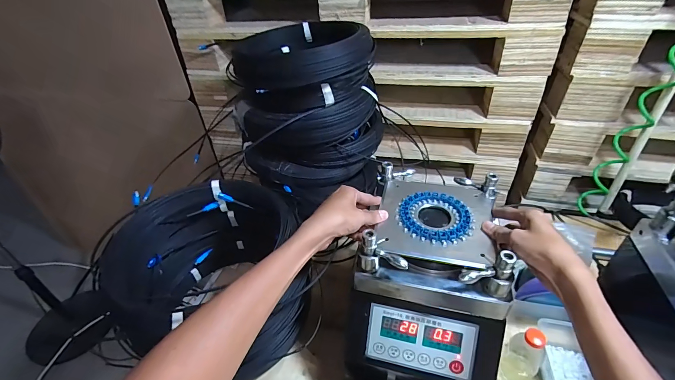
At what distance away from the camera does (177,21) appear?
99.2cm

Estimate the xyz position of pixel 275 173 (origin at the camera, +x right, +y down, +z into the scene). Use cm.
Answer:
(-14.4, -3.9, 73.3)

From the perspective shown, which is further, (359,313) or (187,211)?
(187,211)

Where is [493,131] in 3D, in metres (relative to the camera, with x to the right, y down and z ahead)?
(0.453, -0.171, 0.926)

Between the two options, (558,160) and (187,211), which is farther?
(558,160)

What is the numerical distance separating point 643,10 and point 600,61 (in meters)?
0.115

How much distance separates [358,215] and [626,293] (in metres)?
0.546

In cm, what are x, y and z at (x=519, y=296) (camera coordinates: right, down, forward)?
(34.8, 20.2, 60.5)

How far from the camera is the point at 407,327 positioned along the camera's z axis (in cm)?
47.2

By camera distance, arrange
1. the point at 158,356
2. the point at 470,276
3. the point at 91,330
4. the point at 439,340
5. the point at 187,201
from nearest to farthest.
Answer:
1. the point at 158,356
2. the point at 470,276
3. the point at 439,340
4. the point at 187,201
5. the point at 91,330

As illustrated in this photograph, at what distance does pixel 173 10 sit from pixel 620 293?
1.333m

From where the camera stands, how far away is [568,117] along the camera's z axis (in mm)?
834

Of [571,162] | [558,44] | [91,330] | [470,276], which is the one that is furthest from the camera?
[91,330]

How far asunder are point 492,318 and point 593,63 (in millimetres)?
706

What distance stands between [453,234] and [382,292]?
132mm

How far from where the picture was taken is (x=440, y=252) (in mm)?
445

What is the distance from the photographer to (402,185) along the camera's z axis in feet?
1.882

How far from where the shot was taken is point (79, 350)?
147.7 cm

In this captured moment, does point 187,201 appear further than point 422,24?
No

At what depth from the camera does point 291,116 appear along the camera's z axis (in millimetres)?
649

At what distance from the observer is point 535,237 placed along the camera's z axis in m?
0.384

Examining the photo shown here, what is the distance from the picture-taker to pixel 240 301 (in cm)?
31.7
